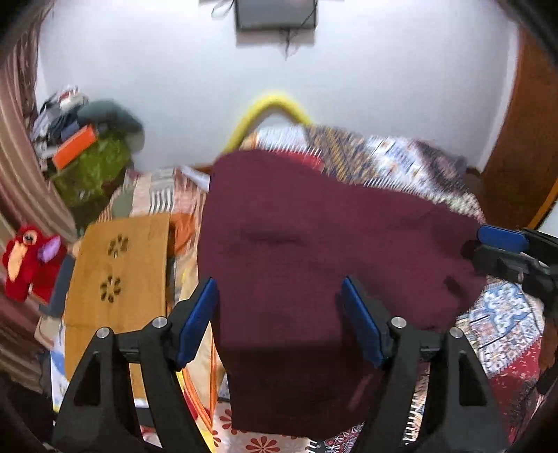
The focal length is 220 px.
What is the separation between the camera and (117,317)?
0.347 metres

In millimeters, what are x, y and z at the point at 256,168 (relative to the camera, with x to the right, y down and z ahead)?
(-24, -59, 214)

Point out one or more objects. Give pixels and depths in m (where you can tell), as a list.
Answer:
- red plush toy (28,265)
- large maroon garment (314,244): 0.166 m
- wooden lap table (118,265): 0.436 m
- yellow hoop (271,104)

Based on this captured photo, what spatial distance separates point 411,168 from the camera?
20.26 inches

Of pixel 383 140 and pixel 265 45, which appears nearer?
pixel 383 140

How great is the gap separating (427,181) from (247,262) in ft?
1.970

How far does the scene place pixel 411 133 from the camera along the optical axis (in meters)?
1.270

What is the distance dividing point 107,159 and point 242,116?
858 mm

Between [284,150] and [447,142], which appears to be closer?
[284,150]

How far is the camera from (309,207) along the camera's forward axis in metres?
0.187

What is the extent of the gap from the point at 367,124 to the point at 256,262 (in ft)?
4.649

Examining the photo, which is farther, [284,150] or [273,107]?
[273,107]

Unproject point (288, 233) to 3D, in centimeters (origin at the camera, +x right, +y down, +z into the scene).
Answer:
(0.7, 0.6, 16.8)

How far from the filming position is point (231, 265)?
0.499 feet

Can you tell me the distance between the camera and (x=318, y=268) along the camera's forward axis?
0.151m

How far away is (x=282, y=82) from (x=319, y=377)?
4.159 feet

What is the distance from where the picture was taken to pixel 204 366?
0.262 metres

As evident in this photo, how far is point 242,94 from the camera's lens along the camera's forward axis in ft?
3.409
